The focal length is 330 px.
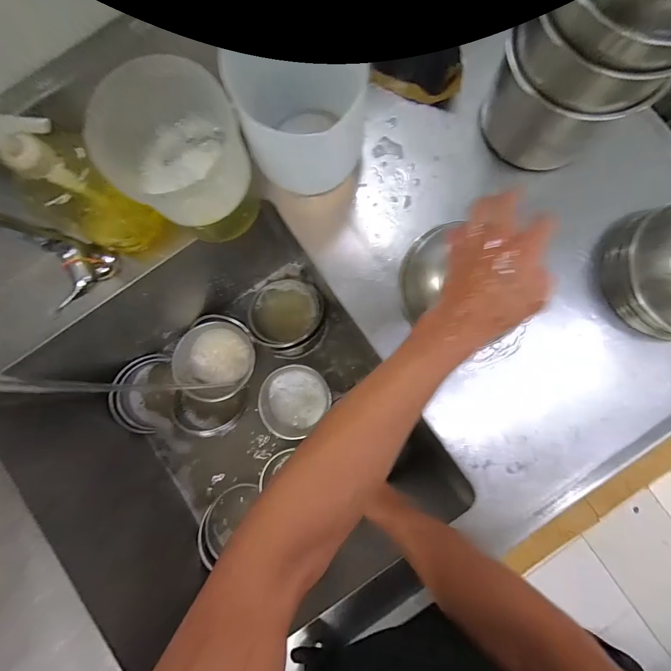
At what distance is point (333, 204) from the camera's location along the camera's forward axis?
0.468 m

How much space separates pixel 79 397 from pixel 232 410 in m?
0.287

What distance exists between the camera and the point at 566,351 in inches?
18.01

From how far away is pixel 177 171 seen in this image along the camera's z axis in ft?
1.292

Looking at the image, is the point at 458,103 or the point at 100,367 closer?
the point at 458,103

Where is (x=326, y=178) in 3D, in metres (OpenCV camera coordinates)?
(-0.012, -0.209, 0.442)

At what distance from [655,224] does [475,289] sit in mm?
309

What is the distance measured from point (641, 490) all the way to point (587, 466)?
48.39 inches

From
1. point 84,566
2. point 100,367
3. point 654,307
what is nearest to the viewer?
point 654,307

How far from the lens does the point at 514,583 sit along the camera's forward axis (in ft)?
1.020

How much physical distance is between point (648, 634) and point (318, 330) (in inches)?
64.14

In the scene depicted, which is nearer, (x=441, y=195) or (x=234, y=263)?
(x=441, y=195)

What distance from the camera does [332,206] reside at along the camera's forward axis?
18.41 inches

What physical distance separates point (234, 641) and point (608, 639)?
5.502 feet

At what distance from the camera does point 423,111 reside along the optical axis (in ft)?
1.554

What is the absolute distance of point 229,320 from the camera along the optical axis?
0.745 meters

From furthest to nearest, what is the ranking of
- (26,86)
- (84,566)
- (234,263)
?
(234,263) > (84,566) > (26,86)

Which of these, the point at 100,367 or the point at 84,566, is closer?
the point at 84,566

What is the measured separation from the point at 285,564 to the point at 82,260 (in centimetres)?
43.0

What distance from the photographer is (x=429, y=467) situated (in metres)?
0.548

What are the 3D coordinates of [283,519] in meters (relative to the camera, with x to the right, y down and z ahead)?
(-0.035, 0.122, 0.220)

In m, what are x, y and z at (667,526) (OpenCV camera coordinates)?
(1.218, 0.701, 1.218)

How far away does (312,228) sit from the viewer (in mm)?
467
